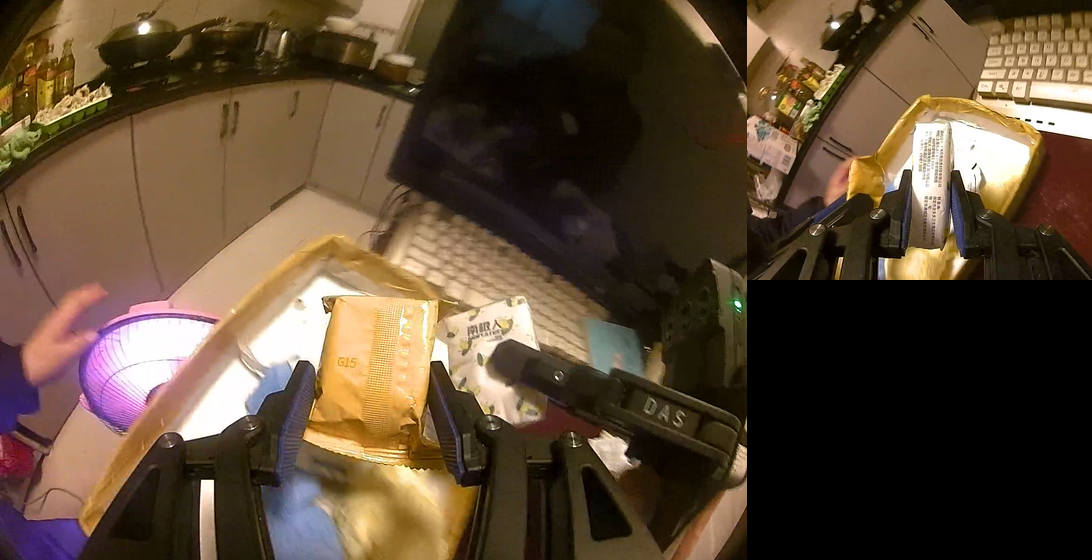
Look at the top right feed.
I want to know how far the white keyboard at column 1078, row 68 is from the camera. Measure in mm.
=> The camera is 150 mm from the white keyboard at column 1078, row 68.
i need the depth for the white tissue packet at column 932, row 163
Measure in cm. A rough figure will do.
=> About 11 cm from the camera.
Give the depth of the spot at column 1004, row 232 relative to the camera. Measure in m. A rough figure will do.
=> The spot at column 1004, row 232 sits about 0.07 m away.
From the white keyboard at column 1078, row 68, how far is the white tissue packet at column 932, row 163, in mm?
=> Roughly 185 mm.
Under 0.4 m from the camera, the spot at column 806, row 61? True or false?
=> false
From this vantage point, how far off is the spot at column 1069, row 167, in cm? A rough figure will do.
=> Around 15 cm.
